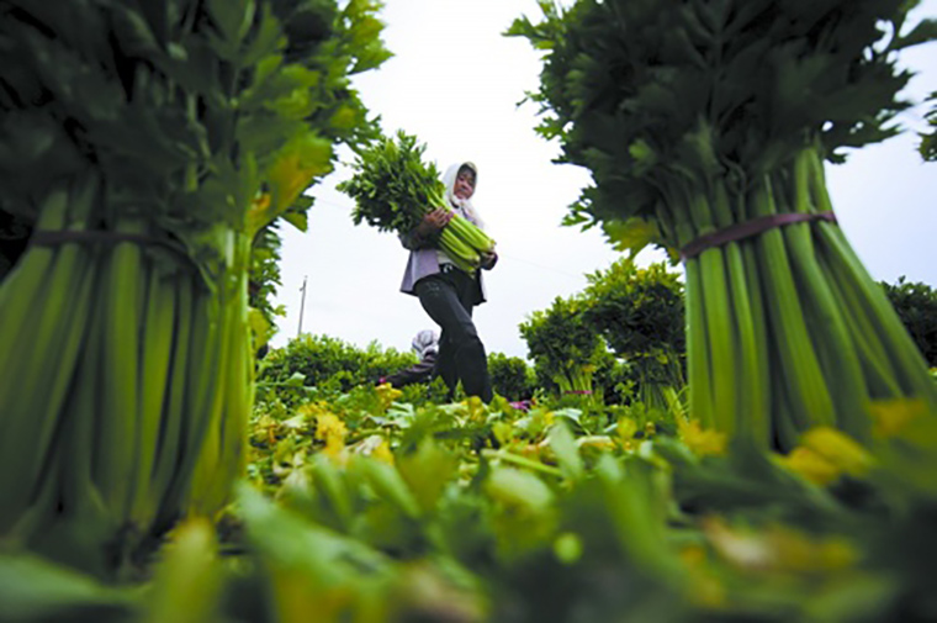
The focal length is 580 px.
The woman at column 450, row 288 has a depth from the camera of three hundred thirty centimetres.
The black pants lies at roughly three hundred fourteen centimetres from the camera.
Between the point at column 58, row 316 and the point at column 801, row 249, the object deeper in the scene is the point at column 801, row 249.
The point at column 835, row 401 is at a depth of one hundred nineteen centimetres.
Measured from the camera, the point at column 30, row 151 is one hundred five centimetres away.
